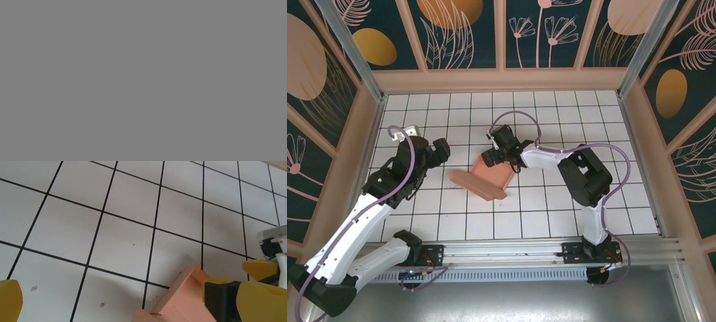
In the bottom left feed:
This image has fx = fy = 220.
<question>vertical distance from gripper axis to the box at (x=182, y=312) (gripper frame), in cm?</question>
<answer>down by 22.5 cm</answer>
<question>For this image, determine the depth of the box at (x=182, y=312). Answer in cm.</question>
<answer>around 34.5 cm</answer>
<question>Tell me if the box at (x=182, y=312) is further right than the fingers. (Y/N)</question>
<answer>Y</answer>
